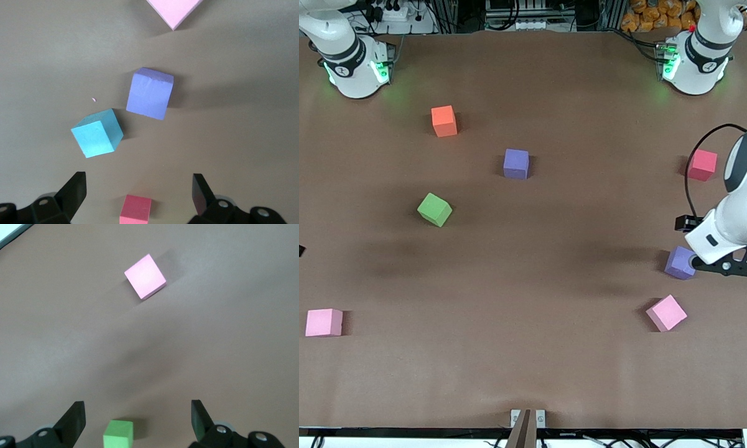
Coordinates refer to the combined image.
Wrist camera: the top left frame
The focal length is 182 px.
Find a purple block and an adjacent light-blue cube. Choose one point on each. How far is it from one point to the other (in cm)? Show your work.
Purple block: pixel (149, 93), depth ≈ 26.6 cm
Adjacent light-blue cube: pixel (97, 133), depth ≈ 30.5 cm
Gap in the image plane ≈ 10.9 cm
Depth gap = 30.5 - 26.6 = 3.9 cm
Total distance = √(gap in the image plane² + depth gap²) = √(10.9² + 3.9²) = 11.6 cm
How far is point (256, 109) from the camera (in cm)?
31.7
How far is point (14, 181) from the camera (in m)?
0.46
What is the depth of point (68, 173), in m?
0.43
